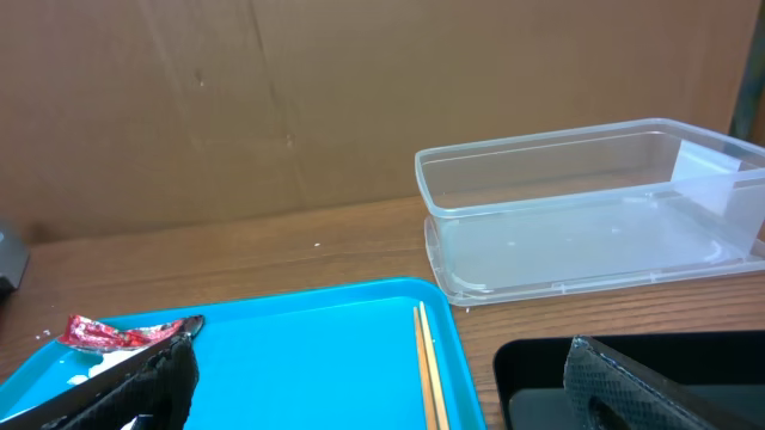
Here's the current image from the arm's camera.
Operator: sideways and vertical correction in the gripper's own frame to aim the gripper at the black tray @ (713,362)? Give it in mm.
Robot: To center the black tray @ (713,362) on the tool axis, the gripper moves 222 mm to the right and 126 mm down.
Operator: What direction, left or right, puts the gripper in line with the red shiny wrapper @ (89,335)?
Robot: I'd say left.
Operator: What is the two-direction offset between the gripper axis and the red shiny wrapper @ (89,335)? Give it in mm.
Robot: The in-plane displacement from the gripper axis to the red shiny wrapper @ (89,335) amounts to 279 mm to the left and 188 mm down.
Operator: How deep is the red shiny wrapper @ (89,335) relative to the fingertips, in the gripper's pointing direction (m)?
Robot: That'd be 0.212 m.
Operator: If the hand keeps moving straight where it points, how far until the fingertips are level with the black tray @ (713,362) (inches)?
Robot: About 4.8 in.
